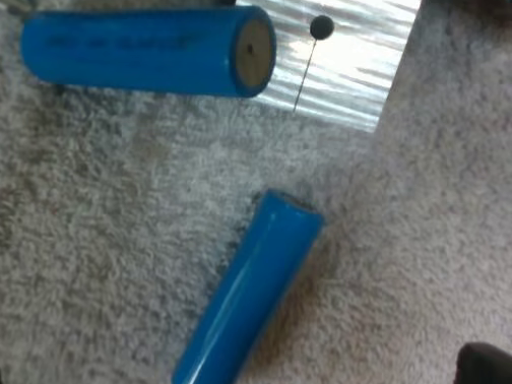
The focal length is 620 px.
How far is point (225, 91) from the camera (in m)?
0.121
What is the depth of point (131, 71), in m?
0.131
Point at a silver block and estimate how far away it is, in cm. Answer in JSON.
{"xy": [339, 45], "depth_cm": 13.5}
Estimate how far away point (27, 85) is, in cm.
16.3
